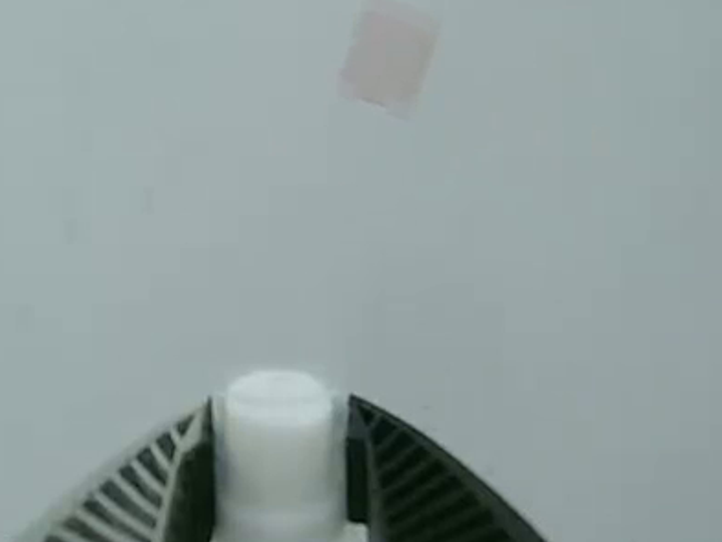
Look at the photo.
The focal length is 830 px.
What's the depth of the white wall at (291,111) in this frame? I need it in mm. 576 millimetres
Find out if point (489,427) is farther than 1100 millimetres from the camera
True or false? false
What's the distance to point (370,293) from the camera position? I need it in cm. 62.7 centimetres
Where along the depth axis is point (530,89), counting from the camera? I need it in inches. 23.8 inches
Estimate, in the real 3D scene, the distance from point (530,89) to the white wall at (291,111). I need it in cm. 17.3 centimetres
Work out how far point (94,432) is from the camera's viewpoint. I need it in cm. 60.7 centimetres
